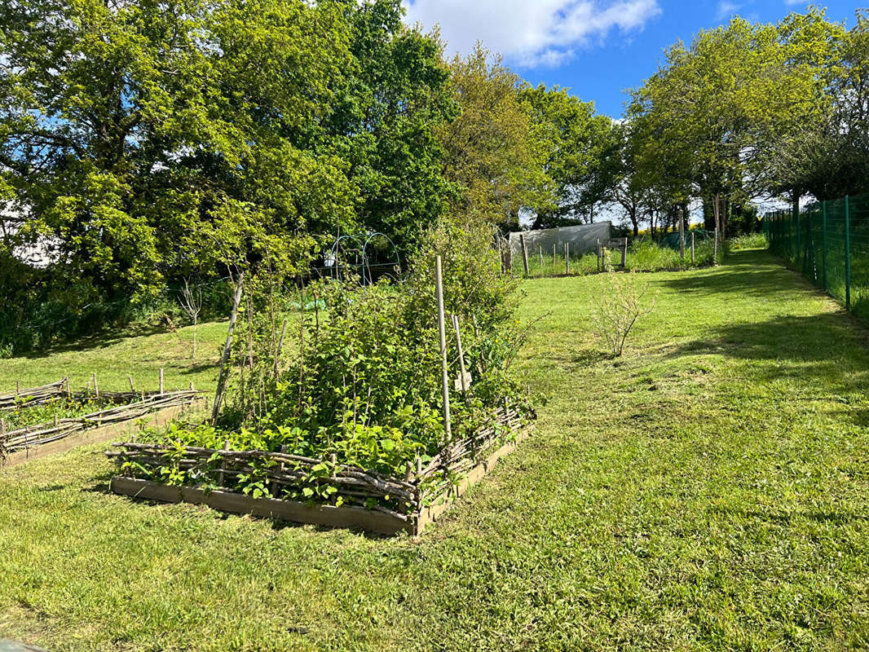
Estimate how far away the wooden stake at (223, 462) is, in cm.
369.5
